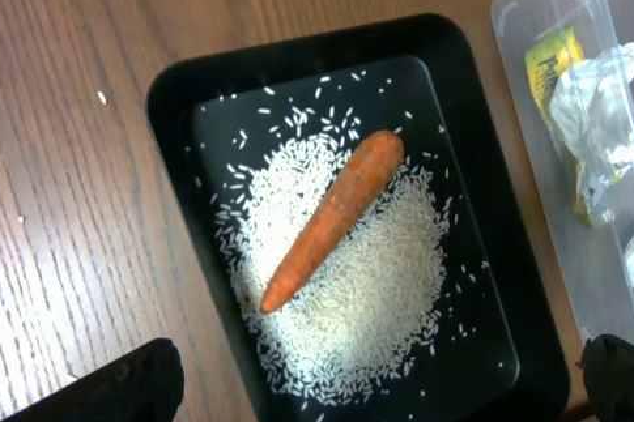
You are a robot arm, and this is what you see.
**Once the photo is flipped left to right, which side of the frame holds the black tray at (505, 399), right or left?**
left

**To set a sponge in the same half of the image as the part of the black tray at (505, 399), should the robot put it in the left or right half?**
right

